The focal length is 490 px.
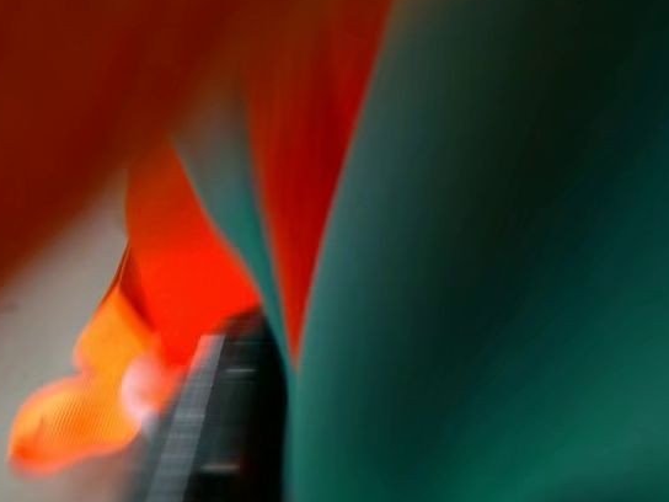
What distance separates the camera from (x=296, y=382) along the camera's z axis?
2.39 inches

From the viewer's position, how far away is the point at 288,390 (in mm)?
63

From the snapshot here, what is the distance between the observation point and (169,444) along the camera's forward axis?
5.7cm

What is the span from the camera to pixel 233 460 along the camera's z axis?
0.056 metres
